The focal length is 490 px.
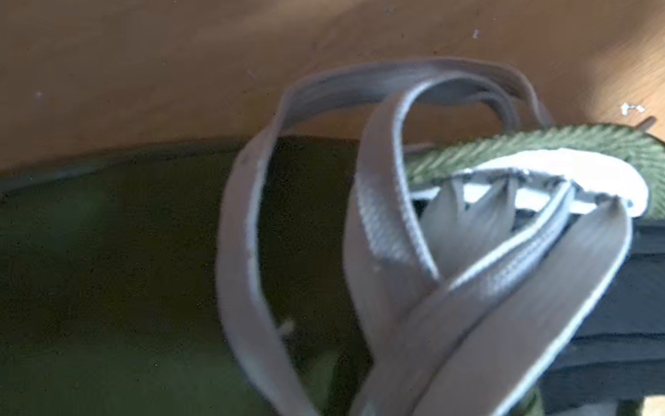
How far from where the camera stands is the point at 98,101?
16.9 centimetres

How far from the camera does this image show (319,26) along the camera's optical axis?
0.179 metres

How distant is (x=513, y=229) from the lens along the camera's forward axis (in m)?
0.092

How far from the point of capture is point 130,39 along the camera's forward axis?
0.550ft

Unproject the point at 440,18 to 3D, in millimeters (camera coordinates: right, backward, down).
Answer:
(42, -188, -71)

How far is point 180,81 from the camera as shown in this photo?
173mm

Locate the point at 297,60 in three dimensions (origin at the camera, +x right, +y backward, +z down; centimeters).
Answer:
(-1.1, -17.9, -4.8)

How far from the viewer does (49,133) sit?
0.169m

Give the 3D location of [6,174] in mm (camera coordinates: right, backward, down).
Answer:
(-81, -165, -11)

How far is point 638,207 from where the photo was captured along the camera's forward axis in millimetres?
105

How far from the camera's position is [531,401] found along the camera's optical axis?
0.085 m

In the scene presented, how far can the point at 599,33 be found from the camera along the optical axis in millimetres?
208
